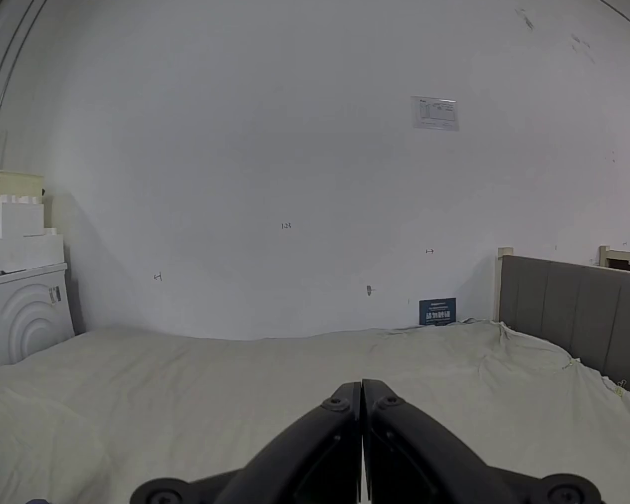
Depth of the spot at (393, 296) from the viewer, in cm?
116.6 cm
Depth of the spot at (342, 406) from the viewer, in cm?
8.3 cm
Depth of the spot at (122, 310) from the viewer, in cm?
125.2 cm
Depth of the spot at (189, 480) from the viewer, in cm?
37.1 cm
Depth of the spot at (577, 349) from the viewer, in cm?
52.6 cm
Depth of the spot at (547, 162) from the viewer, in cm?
107.2 cm
